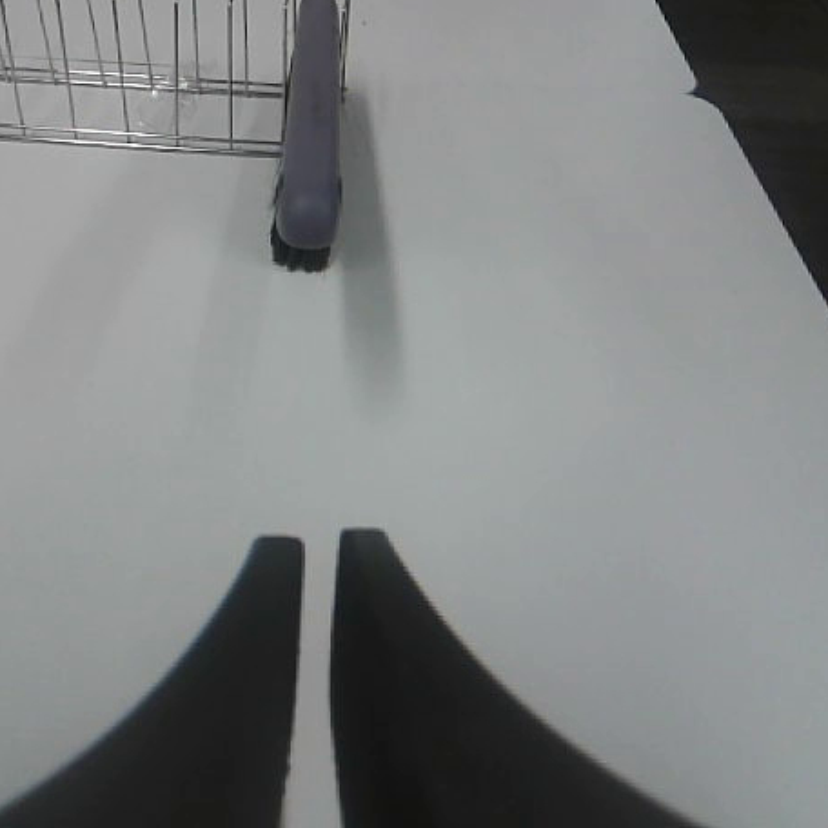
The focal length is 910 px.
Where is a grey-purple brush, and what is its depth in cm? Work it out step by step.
Location: (311, 120)
Endpoints: (286, 120), (339, 123)
Size in the image = √((339 − 286)² + (123 − 120)²) = 53 px
Physical size ≈ 2.7 cm
Depth = focal length × physical size ÷ size in the image = 910 × 2.7 ÷ 53 = 46.4 cm
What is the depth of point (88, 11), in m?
0.785
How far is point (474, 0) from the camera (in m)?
0.834
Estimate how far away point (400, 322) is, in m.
0.525
